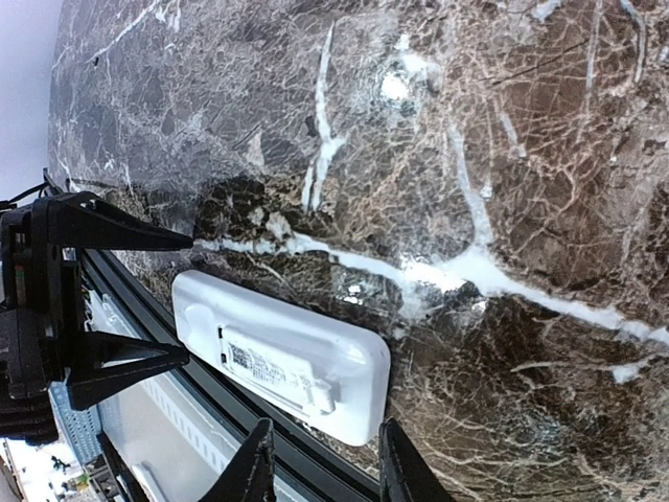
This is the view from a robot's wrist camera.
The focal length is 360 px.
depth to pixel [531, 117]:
0.083 metres
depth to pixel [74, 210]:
0.137 metres
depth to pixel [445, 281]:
0.109 metres
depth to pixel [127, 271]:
0.278 metres
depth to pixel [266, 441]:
0.080 metres
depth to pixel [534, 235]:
0.089 metres
